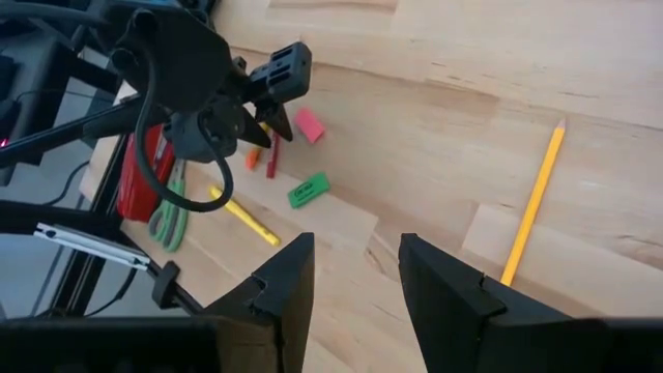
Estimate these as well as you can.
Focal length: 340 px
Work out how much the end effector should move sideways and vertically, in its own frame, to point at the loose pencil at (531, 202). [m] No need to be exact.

right: 0.15 / down: 0.05

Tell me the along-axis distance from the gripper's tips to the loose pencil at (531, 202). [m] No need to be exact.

0.14

